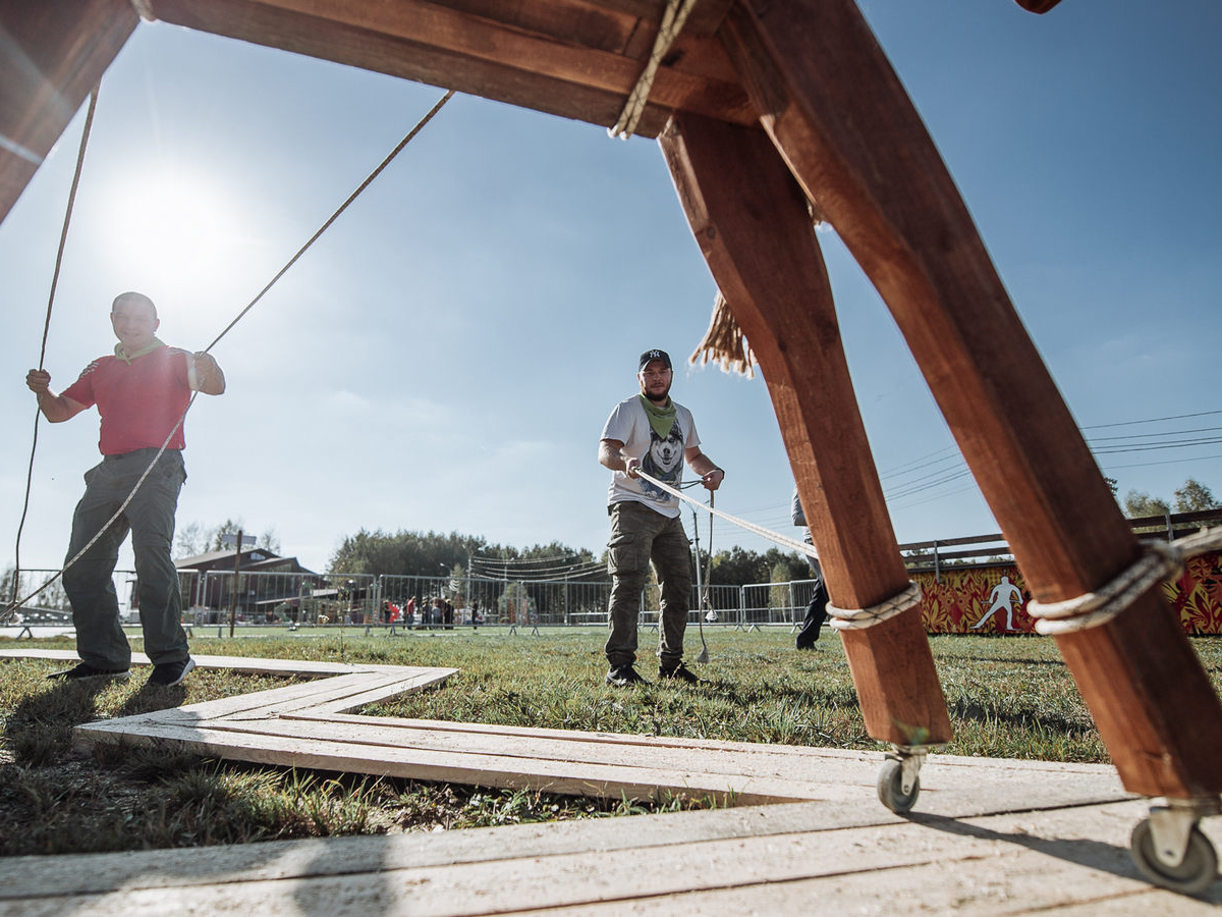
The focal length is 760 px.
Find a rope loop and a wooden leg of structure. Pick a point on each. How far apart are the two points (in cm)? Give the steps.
Rope loop: at (1108, 594), depth ≈ 77.5 cm
Wooden leg of structure: at (809, 403), depth ≈ 106.8 cm
Gap across the image ≈ 30.1 cm
Depth gap = 106.8 − 77.5 = 29.3 cm
Distance = √(gap across the image² + depth gap²) = √(30.1² + 29.3²) = 42.0 cm
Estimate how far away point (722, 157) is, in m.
1.100
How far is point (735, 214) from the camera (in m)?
1.075
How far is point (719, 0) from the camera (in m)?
0.961
